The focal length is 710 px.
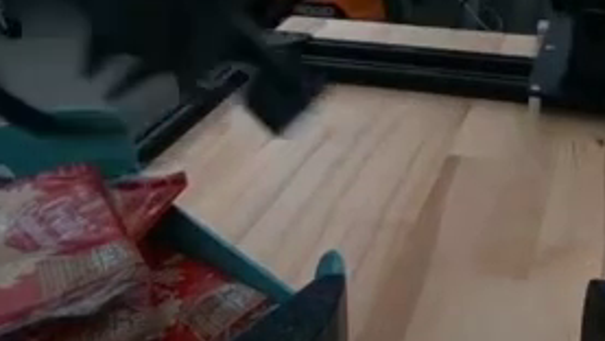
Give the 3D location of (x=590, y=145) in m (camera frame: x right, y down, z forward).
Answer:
(0.246, -0.022, 0.576)

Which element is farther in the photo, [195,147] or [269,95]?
[195,147]

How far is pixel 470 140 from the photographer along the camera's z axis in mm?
603

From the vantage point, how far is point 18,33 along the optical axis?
354.3 cm

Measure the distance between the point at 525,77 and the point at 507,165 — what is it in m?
0.153

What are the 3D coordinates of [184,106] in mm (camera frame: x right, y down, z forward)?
(-105, -59, 676)

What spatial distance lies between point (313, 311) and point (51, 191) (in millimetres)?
328

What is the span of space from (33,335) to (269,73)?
0.504 ft

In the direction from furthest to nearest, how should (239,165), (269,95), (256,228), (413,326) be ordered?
(239,165), (256,228), (413,326), (269,95)

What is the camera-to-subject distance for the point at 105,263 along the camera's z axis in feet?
1.056

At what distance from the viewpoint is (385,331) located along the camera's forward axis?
41.5 centimetres

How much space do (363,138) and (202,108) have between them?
16.2 centimetres

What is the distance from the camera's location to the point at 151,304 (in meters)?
0.331

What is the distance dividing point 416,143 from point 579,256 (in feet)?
0.642

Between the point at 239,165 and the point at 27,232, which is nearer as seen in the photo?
the point at 27,232

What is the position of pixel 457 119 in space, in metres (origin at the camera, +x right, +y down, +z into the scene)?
(0.143, -0.047, 0.638)

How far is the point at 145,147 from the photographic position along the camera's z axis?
61.5cm

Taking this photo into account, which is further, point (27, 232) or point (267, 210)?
point (267, 210)

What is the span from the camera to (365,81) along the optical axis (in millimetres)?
721

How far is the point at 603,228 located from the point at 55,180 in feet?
1.158

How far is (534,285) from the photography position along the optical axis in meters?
0.435

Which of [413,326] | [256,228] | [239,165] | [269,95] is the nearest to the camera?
[269,95]

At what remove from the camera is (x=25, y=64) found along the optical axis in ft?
10.502
